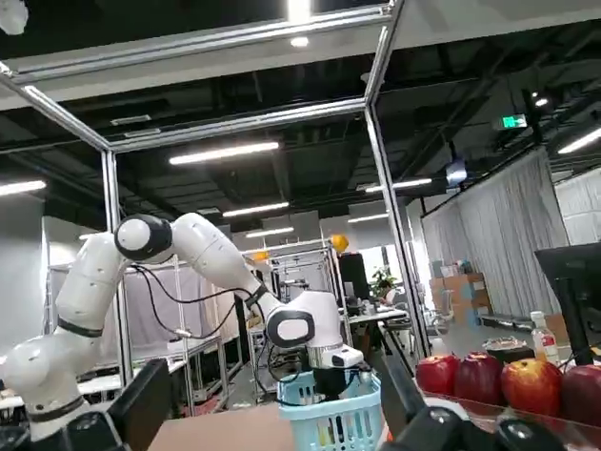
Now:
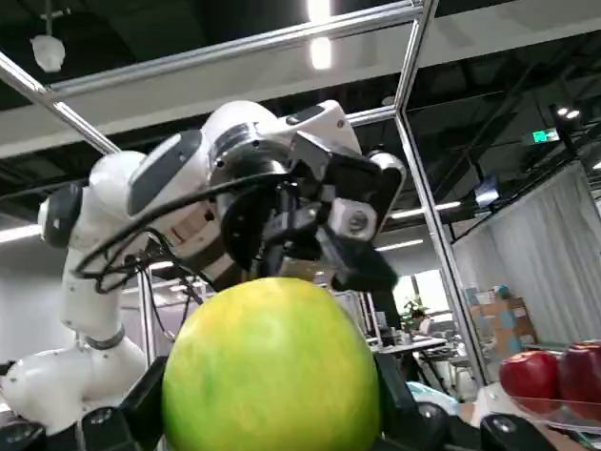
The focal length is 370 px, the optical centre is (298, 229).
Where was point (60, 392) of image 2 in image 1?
[41, 377]
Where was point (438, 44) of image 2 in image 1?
[416, 26]
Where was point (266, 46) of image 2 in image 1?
[238, 44]
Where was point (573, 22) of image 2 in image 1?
[547, 13]
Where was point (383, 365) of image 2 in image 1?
on the gripper
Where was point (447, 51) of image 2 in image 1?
[425, 35]
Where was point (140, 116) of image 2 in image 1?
[112, 83]
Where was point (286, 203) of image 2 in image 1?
moved
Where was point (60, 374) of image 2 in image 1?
[41, 361]
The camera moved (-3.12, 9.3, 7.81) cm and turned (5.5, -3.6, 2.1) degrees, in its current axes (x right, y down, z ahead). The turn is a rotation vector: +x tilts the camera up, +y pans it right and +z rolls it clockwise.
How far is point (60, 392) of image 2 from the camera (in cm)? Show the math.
Same point in image 1: (41, 377)
Lens distortion: small
Corrected for the turn = (41, 377) rotated by (-5.5, 3.6, -2.1) degrees = (70, 422)
Parallax in y = 422 - 392 = 30 px
Pixels from centre = 422 - 229 = 193 px
Depth = (focal length × move down - pixels from centre × move ahead) / parallax = (370 × 9.3 - 193 × 7.81) / 30 = (3441 - 1507.33) / 30 = 1933.67 / 30 = 64.5 cm
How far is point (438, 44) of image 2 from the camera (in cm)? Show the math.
Same point in image 1: (416, 26)
Lens distortion: small
Corrected for the turn = (416, 26) rotated by (-5.5, 3.6, -2.1) degrees = (429, 62)
Parallax in y = 62 - 44 = 18 px
Pixels from centre = 62 - 229 = -167 px
Depth = (focal length × move down - pixels from centre × move ahead) / parallax = (370 × 9.3 - (-167) × 7.81) / 18 = (3441 - (-1304.27)) / 18 = 4745.27 / 18 = 263.6 cm
